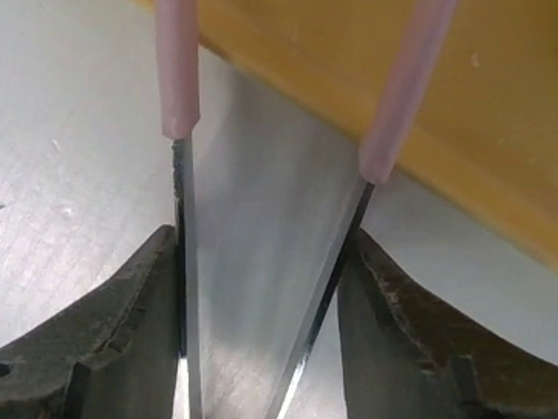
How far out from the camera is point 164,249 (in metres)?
0.124

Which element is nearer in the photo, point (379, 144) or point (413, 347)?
point (413, 347)

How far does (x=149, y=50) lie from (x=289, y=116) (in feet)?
0.112

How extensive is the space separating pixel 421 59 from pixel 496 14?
30mm

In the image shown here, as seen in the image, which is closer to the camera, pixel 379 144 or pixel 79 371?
pixel 79 371

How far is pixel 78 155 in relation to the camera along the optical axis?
0.150m

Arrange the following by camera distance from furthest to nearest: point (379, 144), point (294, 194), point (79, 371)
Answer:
point (294, 194), point (379, 144), point (79, 371)

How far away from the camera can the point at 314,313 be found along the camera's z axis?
0.513ft

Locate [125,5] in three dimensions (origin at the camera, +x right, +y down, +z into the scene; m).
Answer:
(-0.033, -0.044, 0.142)

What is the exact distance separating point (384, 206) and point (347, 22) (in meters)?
0.042

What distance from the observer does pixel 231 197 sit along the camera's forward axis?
0.150 meters

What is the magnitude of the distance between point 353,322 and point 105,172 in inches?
2.62

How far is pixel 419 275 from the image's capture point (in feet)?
0.508

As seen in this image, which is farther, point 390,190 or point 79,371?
point 390,190

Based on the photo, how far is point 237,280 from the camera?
0.155m

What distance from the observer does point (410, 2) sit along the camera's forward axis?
139 millimetres

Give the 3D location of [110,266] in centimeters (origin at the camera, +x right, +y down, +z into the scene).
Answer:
(-3.9, 1.3, 15.6)

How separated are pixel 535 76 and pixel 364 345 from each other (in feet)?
0.241

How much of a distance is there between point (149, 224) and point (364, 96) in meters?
0.057

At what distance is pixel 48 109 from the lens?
14.7 centimetres

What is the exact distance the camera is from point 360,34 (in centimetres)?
14.1

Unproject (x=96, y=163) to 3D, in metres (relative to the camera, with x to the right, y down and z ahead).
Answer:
(-0.041, -0.011, 0.150)

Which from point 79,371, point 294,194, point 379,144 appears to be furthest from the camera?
point 294,194
